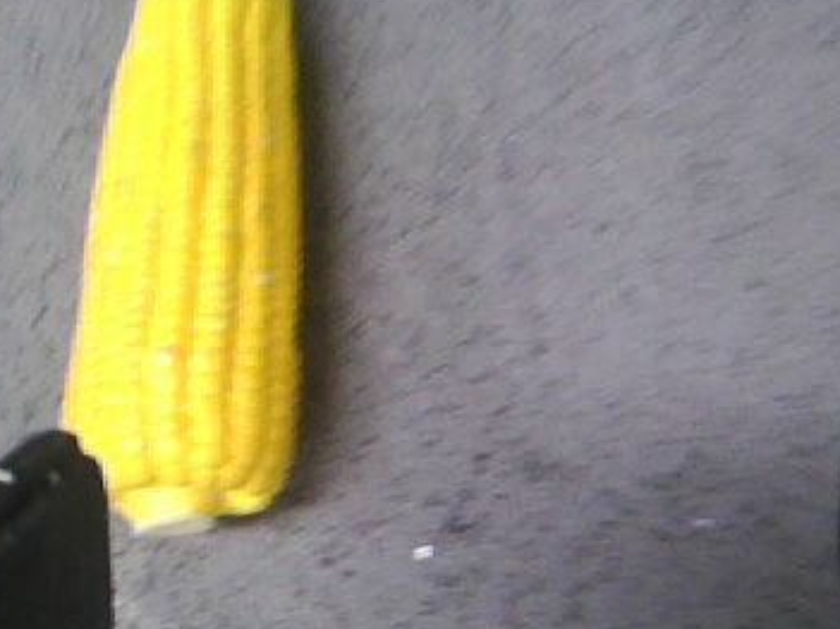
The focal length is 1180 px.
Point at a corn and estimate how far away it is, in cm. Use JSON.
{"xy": [183, 379], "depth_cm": 25.0}
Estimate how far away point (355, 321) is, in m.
0.300
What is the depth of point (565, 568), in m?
0.266
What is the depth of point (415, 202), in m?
0.315
